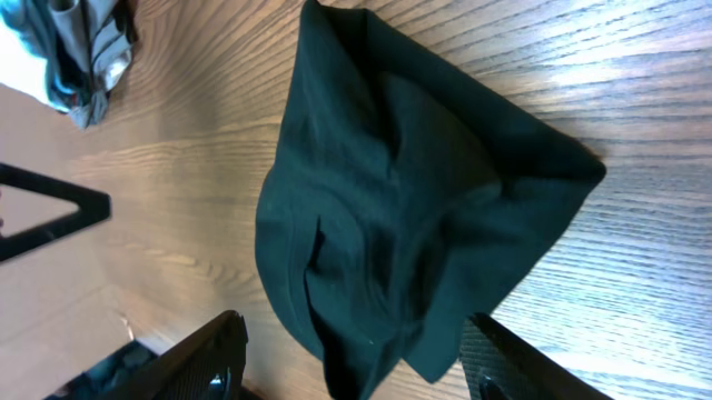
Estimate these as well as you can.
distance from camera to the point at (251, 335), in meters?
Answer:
Looks like 0.456 meters.
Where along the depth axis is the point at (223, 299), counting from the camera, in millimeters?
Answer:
474 millimeters from the camera.
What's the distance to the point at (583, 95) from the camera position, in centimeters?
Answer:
Maybe 16.8 centimeters.
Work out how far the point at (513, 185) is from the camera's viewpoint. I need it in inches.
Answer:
6.9 inches, roughly.
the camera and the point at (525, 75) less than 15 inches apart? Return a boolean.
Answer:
True
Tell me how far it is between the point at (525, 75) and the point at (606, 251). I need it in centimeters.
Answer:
Around 9.9 centimeters, point to point.
